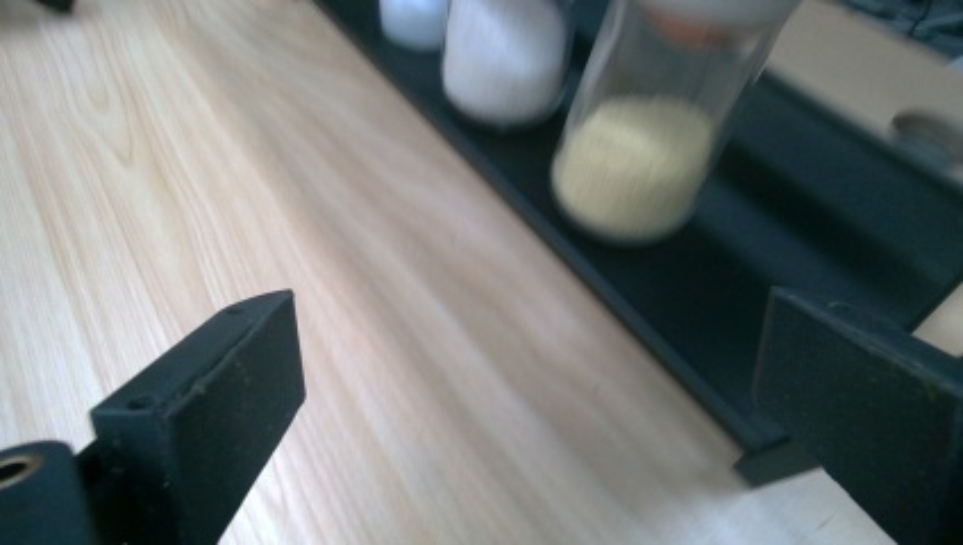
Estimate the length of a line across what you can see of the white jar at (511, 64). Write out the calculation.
Actual size ≈ 6.0 cm
Opposite edges: (441, 64), (566, 64)
Apparent size = 566 - 441 = 125 px
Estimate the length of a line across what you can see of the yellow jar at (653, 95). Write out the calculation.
Actual size ≈ 5.5 cm
Opposite edges: (589, 62), (726, 133)
Apparent size = √((726 - 589)² + (133 - 62)²) = 154 px
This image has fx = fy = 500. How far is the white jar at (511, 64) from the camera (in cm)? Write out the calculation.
Distance from the camera = focal length × actual size / apparent size = 500 × 6.0 / 125 = 24.0 cm
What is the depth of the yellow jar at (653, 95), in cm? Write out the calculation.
Distance from the camera = focal length × actual size / apparent size = 500 × 5.5 / 154 = 17.9 cm
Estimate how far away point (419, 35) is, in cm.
27.8
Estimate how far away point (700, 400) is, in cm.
18.4
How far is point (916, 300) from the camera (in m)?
0.212
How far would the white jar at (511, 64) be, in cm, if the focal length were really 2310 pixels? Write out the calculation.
Distance from the camera = focal length × actual size / apparent size = 2310 × 6.0 / 125 = 110.9 cm
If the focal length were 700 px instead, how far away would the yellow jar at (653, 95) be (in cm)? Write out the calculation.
Distance from the camera = focal length × actual size / apparent size = 700 × 5.5 / 154 = 25.0 cm
